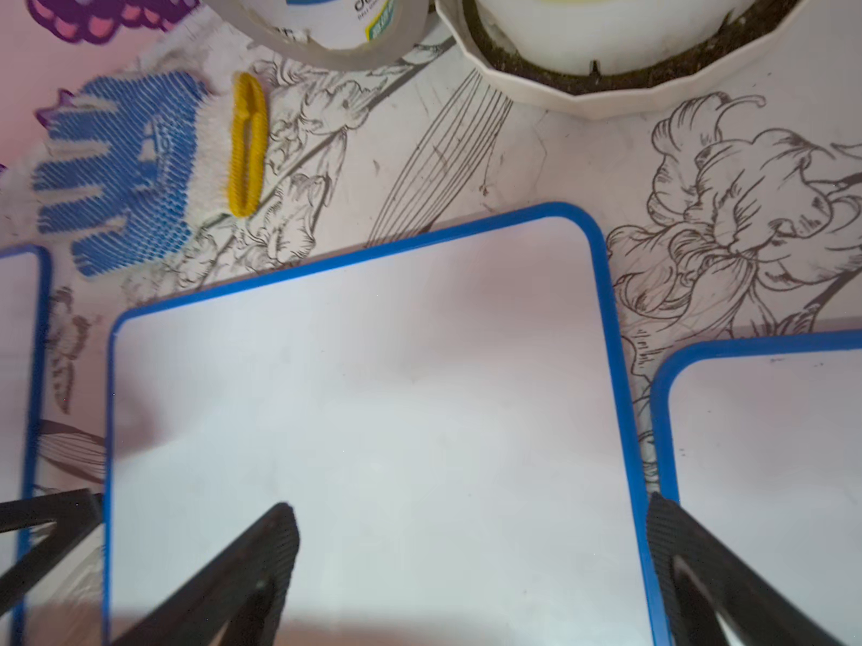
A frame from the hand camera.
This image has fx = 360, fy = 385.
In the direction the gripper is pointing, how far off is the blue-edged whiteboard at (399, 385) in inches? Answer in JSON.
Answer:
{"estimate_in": 3.0}
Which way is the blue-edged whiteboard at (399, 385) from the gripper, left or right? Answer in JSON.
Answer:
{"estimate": "left"}
